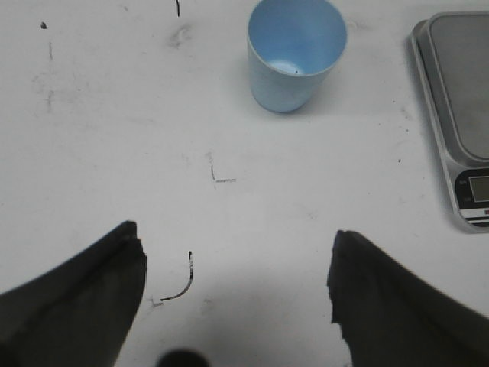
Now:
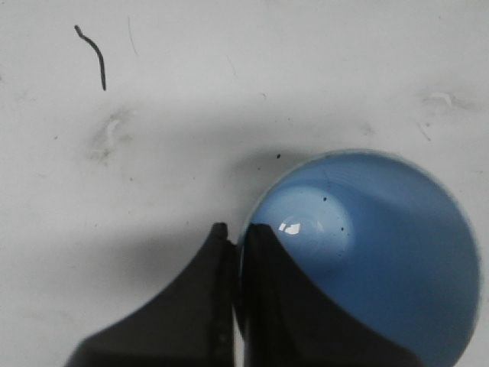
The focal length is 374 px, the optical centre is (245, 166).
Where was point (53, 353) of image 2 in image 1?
[144, 139]
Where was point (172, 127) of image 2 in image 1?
[211, 32]
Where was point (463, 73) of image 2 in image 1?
[361, 11]
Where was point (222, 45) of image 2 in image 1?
out of view
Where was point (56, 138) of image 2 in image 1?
[151, 35]
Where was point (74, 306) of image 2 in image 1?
[157, 115]
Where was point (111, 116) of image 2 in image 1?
[180, 27]
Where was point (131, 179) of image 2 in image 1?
[190, 55]
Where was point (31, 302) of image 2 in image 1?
[134, 112]
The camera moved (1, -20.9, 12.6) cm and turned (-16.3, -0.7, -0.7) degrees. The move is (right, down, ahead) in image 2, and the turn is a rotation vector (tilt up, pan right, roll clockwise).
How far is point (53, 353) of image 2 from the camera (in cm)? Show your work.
In image 1: (144, 139)
Lens distortion: small
Corrected for the turn = (144, 139) rotated by (16.3, 0.7, 0.7) degrees = (144, 26)
Disparity in y = 26 - 353 = -327 px
Pixels from centre = 26 - 166 = -140 px
Depth = (focal length * move down - pixels from centre * move ahead) / disparity = (374 * (-20.9) - (-140) * 12.6) / (-327) = (-7816.6 - (-1764)) / (-327) = -6052.6 / (-327) = 18.5 cm
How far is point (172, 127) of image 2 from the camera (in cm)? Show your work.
In image 1: (211, 32)
Lens distortion: small
Corrected for the turn = (211, 32) rotated by (16.3, 0.7, 0.7) degrees = (213, -106)
Disparity in y = -106 - 127 = -233 px
Pixels from centre = -106 - 166 = -272 px
Depth = (focal length * move down - pixels from centre * move ahead) / disparity = (374 * (-20.9) - (-272) * 12.6) / (-233) = (-7816.6 - (-3427.2)) / (-233) = -4389.4 / (-233) = 18.8 cm
